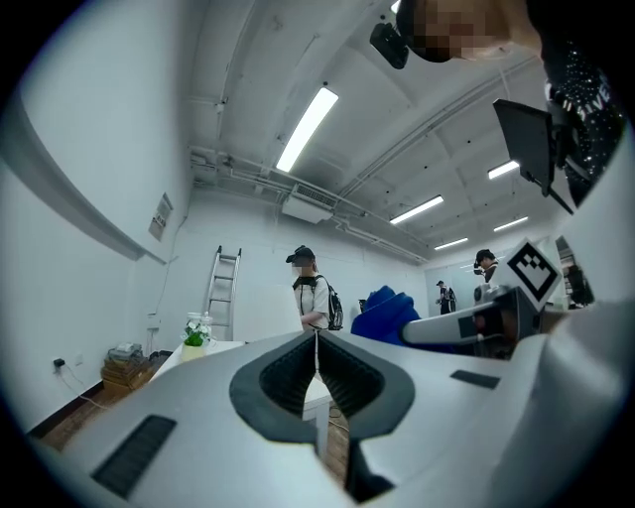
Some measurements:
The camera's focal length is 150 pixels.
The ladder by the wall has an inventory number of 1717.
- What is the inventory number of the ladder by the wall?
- The ladder's inventory number is 1717.
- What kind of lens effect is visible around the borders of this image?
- The image has a fisheye look, with curved distortion and dark corners.
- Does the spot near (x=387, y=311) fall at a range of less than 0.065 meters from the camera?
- No
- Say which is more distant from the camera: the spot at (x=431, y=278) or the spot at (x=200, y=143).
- The farther one is the spot at (x=431, y=278).
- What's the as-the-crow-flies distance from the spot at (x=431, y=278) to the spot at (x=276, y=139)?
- ~7.08 meters
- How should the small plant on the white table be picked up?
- Gently by its base, keeping it upright.
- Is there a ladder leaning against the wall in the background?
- Yes, a ladder is leaning against the back wall.
